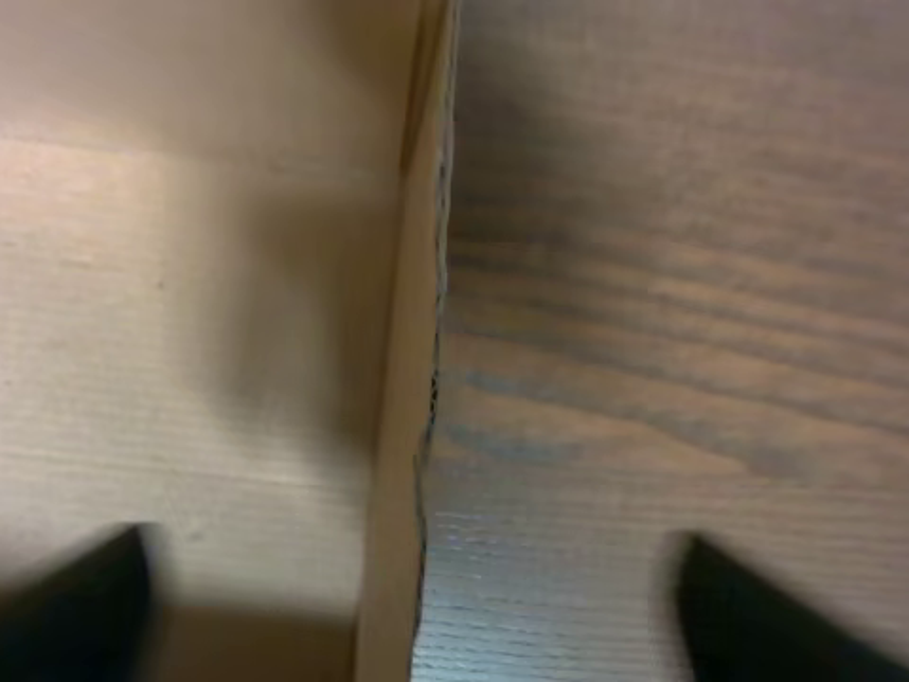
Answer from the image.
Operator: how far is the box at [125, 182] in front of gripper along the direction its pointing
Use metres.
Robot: 0.125 metres
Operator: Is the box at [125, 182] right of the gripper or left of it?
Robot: left
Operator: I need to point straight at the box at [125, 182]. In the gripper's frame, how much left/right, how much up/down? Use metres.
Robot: 0.089 metres to the left, then 0.032 metres up
